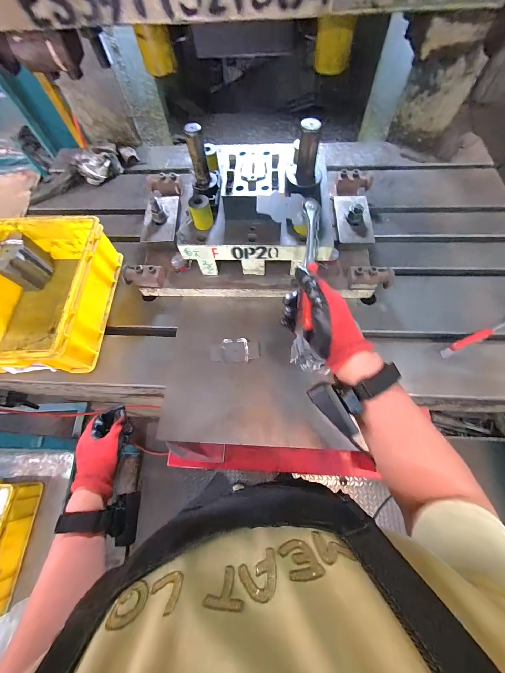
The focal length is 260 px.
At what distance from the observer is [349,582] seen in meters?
0.187

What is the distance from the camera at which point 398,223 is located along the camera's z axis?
76.7 cm

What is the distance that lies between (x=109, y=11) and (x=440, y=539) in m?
0.608

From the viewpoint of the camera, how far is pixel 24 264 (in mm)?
642

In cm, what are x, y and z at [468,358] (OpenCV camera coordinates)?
(45.6, 4.5, 55.7)

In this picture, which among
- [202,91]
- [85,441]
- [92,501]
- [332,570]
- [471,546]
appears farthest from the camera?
[202,91]

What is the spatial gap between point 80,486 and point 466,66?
145.8cm

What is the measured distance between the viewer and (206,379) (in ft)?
1.850

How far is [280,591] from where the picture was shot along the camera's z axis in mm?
187

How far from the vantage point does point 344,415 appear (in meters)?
0.319

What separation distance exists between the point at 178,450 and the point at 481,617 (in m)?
0.462

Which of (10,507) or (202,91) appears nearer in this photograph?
(10,507)

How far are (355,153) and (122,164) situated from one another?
807mm

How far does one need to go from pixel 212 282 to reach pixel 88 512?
49.2cm

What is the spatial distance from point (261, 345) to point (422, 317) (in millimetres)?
365

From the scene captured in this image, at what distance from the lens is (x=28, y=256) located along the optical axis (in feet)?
2.149

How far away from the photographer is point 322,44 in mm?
318

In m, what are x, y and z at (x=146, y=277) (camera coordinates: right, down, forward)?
(-0.245, -0.137, 0.613)

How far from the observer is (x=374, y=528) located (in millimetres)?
224

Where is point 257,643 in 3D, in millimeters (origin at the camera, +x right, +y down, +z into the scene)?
(3, 185, 158)

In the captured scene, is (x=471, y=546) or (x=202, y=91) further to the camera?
(x=202, y=91)

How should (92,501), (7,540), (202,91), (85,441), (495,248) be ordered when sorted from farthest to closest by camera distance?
(202,91) → (7,540) → (495,248) → (85,441) → (92,501)

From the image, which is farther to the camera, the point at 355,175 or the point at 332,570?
the point at 355,175
